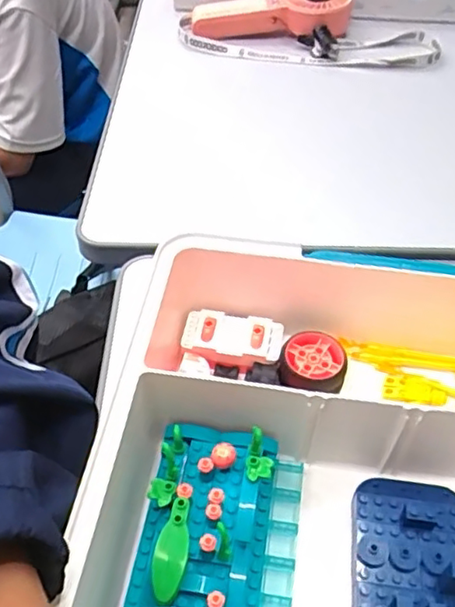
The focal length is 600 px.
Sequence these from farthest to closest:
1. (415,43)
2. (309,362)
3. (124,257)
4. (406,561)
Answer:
1. (415,43)
2. (124,257)
3. (309,362)
4. (406,561)

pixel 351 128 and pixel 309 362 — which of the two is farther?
pixel 351 128

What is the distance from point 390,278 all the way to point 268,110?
1.473ft

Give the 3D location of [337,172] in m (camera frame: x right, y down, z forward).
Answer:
(0.142, -0.168, 0.784)

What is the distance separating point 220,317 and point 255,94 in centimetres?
43.2

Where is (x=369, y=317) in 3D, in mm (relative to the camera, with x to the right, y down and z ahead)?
(92, 10, 387)

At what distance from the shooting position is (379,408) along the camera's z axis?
299mm

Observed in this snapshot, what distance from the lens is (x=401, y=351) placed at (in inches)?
15.56

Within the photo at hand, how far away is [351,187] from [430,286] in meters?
0.459

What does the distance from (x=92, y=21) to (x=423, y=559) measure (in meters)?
1.230

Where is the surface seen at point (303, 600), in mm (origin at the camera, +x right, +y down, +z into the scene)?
(39, 152, 299)

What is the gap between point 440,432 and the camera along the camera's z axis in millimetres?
329

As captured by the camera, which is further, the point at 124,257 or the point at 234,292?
the point at 124,257

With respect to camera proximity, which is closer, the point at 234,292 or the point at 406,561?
the point at 406,561

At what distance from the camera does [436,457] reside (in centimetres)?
33.6

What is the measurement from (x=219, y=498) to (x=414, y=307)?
0.176 metres

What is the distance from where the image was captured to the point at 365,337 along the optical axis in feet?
1.304

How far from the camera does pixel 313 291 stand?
38.2 centimetres

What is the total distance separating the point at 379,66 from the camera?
68.8cm

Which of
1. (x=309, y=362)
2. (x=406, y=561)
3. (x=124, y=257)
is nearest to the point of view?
(x=406, y=561)

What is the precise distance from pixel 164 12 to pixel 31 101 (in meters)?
0.447

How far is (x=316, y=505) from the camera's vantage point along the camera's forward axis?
33.2 centimetres

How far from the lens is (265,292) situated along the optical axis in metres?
0.389
